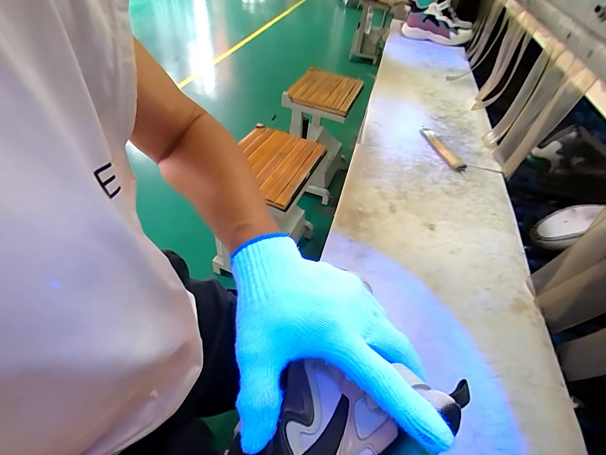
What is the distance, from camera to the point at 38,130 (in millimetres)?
189

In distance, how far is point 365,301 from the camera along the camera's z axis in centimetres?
26.4

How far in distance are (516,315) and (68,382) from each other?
47.3cm

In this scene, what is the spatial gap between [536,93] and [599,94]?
7.52 inches

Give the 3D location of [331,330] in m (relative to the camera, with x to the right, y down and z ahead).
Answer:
(0.021, 0.075, 0.231)

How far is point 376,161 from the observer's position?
638 mm

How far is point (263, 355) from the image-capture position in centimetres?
23.4

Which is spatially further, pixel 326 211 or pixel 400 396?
pixel 326 211

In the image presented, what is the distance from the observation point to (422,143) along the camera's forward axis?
700 mm

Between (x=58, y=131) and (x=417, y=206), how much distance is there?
49.6cm

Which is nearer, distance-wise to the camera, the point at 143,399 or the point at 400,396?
the point at 400,396

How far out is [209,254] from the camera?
49.64 inches

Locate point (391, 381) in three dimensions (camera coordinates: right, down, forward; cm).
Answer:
(5.8, 10.0, 20.7)

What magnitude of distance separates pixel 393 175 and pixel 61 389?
560 mm

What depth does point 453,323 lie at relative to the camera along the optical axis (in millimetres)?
395

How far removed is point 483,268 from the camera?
1.517ft

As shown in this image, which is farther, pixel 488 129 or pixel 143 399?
pixel 488 129

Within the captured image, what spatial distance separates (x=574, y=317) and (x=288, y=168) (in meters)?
0.933

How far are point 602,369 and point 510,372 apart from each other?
83 millimetres

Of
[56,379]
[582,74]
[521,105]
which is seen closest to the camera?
[56,379]

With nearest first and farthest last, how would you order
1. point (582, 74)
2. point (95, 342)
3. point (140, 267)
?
point (95, 342), point (140, 267), point (582, 74)

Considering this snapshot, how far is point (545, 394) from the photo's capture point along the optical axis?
344 mm

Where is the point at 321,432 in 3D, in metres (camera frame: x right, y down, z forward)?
(0.013, 0.145, 0.225)
